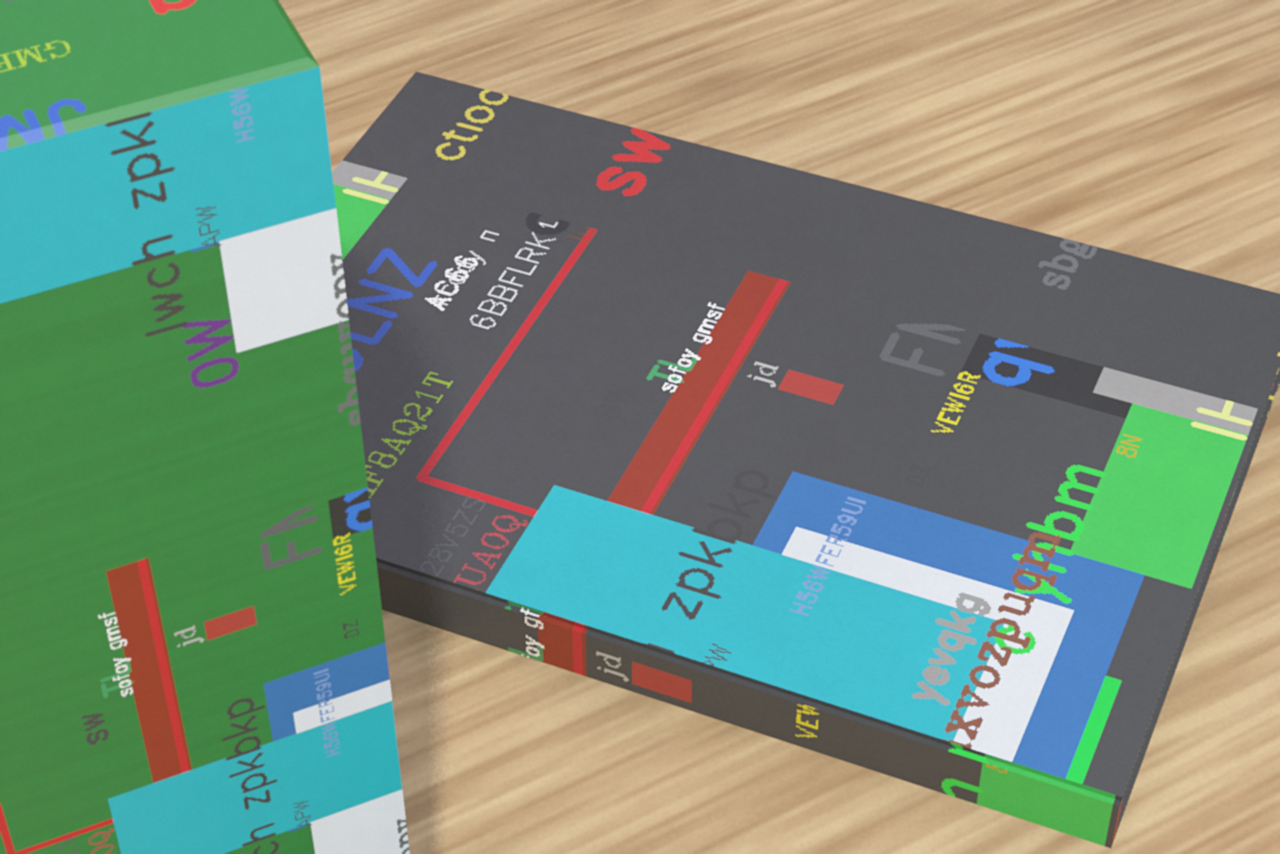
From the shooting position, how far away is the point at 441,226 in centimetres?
46.5

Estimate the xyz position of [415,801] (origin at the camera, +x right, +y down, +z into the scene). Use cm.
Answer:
(-3.4, 5.7, 38.4)

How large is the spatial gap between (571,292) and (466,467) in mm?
47

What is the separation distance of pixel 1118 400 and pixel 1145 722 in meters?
0.071

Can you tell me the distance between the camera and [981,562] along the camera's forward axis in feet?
1.324

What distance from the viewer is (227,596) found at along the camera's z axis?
27.4cm

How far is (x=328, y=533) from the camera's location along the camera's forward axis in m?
0.274

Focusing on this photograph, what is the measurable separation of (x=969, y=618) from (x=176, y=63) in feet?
0.650

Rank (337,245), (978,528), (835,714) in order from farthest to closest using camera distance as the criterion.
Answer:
(978,528)
(835,714)
(337,245)

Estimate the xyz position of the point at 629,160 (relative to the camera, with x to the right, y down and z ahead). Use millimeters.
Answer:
(-2, -51, 479)

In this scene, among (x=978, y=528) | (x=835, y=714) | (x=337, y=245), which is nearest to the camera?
(x=337, y=245)

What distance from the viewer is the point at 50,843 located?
28.7 cm

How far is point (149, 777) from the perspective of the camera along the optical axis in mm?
287

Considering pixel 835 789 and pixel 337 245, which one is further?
pixel 835 789

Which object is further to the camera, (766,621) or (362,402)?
(362,402)

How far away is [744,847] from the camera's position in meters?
0.377

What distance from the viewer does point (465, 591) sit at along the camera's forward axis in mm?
401

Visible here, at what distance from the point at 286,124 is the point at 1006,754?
0.596 ft

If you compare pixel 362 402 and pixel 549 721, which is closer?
pixel 549 721

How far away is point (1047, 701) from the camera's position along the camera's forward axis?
0.383 metres

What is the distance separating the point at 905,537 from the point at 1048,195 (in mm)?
109

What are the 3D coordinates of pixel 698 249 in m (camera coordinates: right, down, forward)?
(0.011, -0.032, 0.460)
